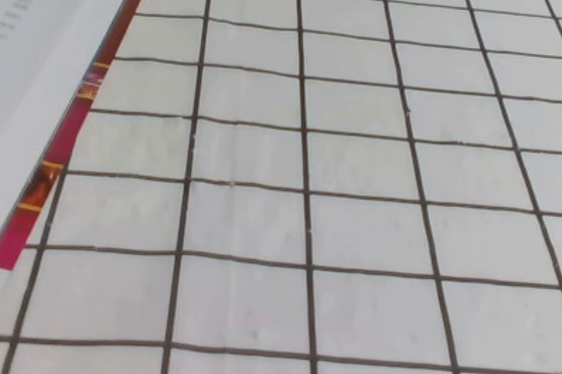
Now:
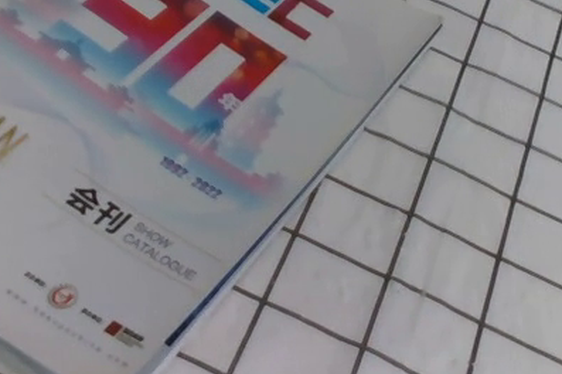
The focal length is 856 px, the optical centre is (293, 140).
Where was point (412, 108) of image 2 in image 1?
[165, 29]
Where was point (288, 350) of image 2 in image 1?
[87, 284]
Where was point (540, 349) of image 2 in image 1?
[375, 196]
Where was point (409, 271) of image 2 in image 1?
[210, 168]
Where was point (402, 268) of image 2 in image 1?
[201, 168]
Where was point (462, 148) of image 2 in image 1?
[231, 48]
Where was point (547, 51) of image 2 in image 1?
out of view
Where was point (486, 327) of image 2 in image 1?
[312, 194]
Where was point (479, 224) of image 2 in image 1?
[273, 107]
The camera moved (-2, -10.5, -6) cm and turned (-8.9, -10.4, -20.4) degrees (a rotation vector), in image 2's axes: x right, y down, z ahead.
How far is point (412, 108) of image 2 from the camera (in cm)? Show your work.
Same point in image 1: (165, 29)
Lens distortion: small
Corrected for the turn = (165, 29) rotated by (8.9, 10.4, 20.4) degrees = (389, -118)
Parallax in y = -118 - 108 = -226 px
Pixels from centre = -118 - 140 = -258 px
Depth = (focal length × move down - pixels from centre × move ahead) / parallax = (856 × (-10.5) - (-258) × (-6)) / (-226) = (-8988 - 1548) / (-226) = -10536 / (-226) = 46.6 cm
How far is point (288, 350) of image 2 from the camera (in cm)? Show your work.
Same point in image 1: (87, 284)
Lens distortion: small
Corrected for the turn = (87, 284) rotated by (8.9, 10.4, 20.4) degrees = (232, 99)
Parallax in y = 99 - 350 = -251 px
Pixels from centre = 99 - 140 = -41 px
Depth = (focal length × move down - pixels from centre × move ahead) / parallax = (856 × (-10.5) - (-41) × (-6)) / (-251) = (-8988 - 246) / (-251) = -9234 / (-251) = 36.8 cm
